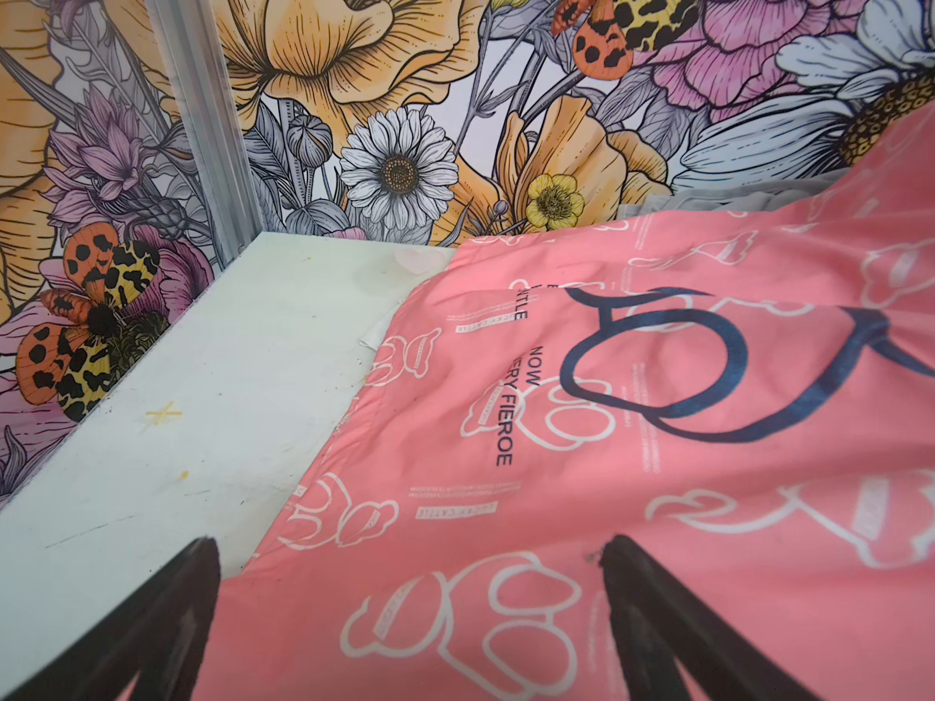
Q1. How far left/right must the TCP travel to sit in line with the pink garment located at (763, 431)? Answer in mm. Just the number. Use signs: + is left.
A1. -121

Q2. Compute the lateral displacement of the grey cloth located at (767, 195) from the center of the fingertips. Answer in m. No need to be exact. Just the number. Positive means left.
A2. -0.28

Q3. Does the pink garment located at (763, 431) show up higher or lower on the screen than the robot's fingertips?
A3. higher

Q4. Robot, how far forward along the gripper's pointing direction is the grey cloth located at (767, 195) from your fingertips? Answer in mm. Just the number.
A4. 250

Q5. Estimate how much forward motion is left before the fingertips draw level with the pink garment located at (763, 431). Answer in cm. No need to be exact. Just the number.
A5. 4

